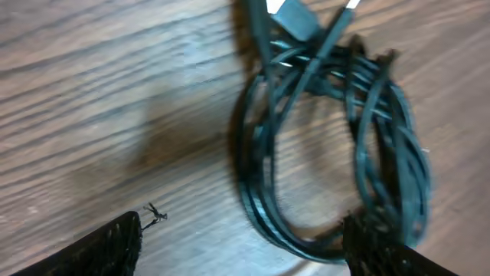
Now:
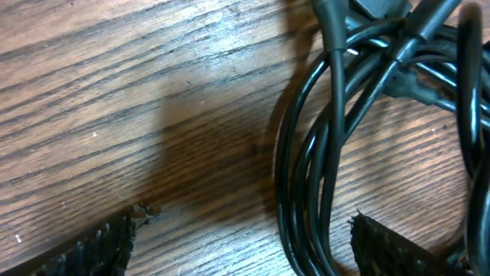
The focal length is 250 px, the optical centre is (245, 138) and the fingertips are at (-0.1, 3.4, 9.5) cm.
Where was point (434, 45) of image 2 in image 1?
[333, 60]
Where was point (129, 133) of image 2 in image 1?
[121, 125]
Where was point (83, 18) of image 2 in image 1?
[88, 40]
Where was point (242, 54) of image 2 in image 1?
[208, 65]
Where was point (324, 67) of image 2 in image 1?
[264, 78]
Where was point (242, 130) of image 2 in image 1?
[209, 121]
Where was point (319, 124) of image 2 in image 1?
[263, 118]
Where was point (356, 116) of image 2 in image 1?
[284, 113]
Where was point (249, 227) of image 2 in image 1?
[216, 196]
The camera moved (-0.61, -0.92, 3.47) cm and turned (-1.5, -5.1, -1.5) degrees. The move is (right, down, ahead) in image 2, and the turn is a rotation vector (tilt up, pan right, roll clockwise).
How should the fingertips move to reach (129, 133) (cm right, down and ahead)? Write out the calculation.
Same point in image 1: (121, 125)
Lens distortion: small
Corrected for the turn = (121, 125) rotated by (1.5, 5.1, 1.5) degrees = (148, 116)
Parallax in x = 148 - 129 = 19 px
Pixels from centre = 148 - 245 = -97 px
Depth = (focal length * move right - pixels from centre * move ahead) / parallax = (250 * (-0.61) - (-97) * 3.47) / 19 = (-152.5 - (-336.59)) / 19 = 184.09 / 19 = 9.7 cm
Right of the camera = (x - centre x) * depth / focal length = (129 - 245) * 9.7 / 250 = -4.5 cm
Down from the camera = (y - centre y) * depth / focal length = (133 - 138) * 9.7 / 250 = -0.2 cm
From the fingertips = (right, down, depth) - fingertips = (-4.5, -0.2, 9.7) - (-0.1, 3.4, 9.5) = (-4.4, -3.6, 0.2) cm
Between the fingers? no
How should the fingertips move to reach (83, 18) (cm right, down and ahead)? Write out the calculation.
Same point in image 1: (88, 40)
Lens distortion: small
Corrected for the turn = (88, 40) rotated by (1.5, 5.1, 1.5) degrees = (119, 34)
Parallax in x = 119 - 83 = 36 px
Pixels from centre = 119 - 245 = -126 px
Depth = (focal length * move right - pixels from centre * move ahead) / parallax = (250 * (-0.61) - (-126) * 3.47) / 36 = (-152.5 - (-437.22)) / 36 = 284.72 / 36 = 7.9 cm
Right of the camera = (x - centre x) * depth / focal length = (83 - 245) * 7.9 / 250 = -5.1 cm
Down from the camera = (y - centre y) * depth / focal length = (18 - 138) * 7.9 / 250 = -3.8 cm
From the fingertips = (right, down, depth) - fingertips = (-5.1, -3.8, 7.9) - (-0.1, 3.4, 9.5) = (-5.0, -7.2, -1.6) cm
Between the fingers? no
